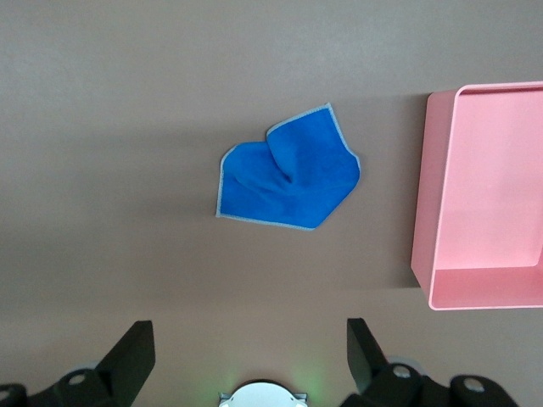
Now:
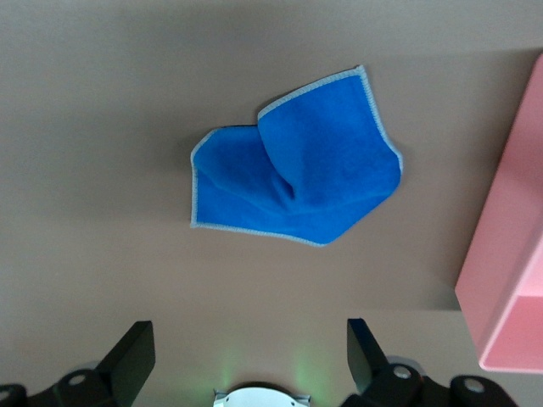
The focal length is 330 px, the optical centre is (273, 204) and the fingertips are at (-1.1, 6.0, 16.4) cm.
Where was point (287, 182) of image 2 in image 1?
[286, 175]
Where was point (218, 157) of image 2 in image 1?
[241, 160]
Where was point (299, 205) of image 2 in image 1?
[295, 186]
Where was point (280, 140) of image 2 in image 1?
[281, 146]
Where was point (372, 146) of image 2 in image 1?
[340, 153]
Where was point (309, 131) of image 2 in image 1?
[299, 141]
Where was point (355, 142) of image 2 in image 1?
[329, 150]
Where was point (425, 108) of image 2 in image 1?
[369, 128]
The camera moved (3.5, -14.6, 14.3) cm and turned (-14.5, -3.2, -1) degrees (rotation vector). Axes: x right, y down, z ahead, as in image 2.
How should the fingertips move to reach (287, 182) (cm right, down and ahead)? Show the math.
Match in image 1: (286, 175)
Lens distortion: small
With the camera's turn undone = (286, 175) rotated by (14.5, 3.2, 1) degrees = (307, 87)
Shift in y = 87 - 182 = -95 px
Pixels from centre = 87 - 204 = -117 px
Depth = (focal length × move down - pixels from centre × move ahead) / shift = (330 × (-14.6) - (-117) × 14.3) / (-95) = (-4818 - (-1673.1)) / (-95) = -3144.9 / (-95) = 33.1 cm
Right of the camera = (x - centre x) × depth / focal length = (287 - 273) × 33.1 / 330 = 1.4 cm
Down from the camera = (y - centre y) × depth / focal length = (182 - 204) × 33.1 / 330 = -2.2 cm
Offset = (right, down, depth) - fingertips = (1.4, -2.2, 33.1) - (-1.1, 6.0, 16.4) = (2.5, -8.2, 16.7) cm
Between the fingers? no
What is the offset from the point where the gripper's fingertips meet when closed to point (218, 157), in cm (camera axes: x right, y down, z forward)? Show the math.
Match in image 1: (241, 160)
Lens distortion: small
With the camera's turn undone = (241, 160) rotated by (14.5, 3.2, 1) degrees = (260, 70)
Shift in y = 70 - 157 = -87 px
Pixels from centre = 70 - 204 = -134 px
Depth = (focal length × move down - pixels from centre × move ahead) / shift = (330 × (-14.6) - (-134) × 14.3) / (-87) = (-4818 - (-1916.2)) / (-87) = -2901.8 / (-87) = 33.4 cm
Right of the camera = (x - centre x) × depth / focal length = (218 - 273) × 33.4 / 330 = -5.6 cm
Down from the camera = (y - centre y) × depth / focal length = (157 - 204) × 33.4 / 330 = -4.8 cm
Offset = (right, down, depth) - fingertips = (-5.6, -4.8, 33.4) - (-1.1, 6.0, 16.4) = (-4.5, -10.8, 17.0) cm
Between the fingers? no
